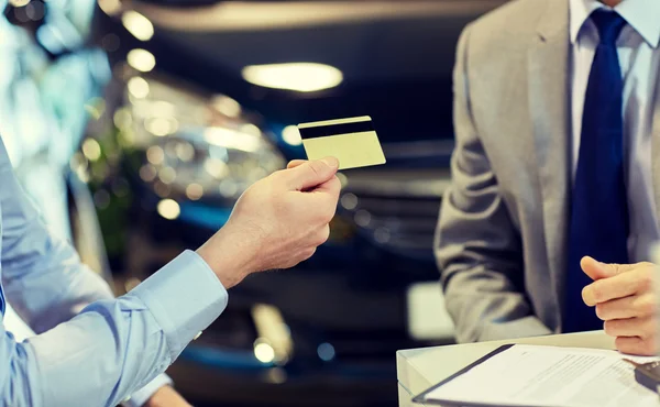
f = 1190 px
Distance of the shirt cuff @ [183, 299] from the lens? 1.18 m
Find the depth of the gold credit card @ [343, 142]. 1.22 m
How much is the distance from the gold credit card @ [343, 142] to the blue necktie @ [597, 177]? 0.40 m
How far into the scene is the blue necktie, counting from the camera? 1.46 m
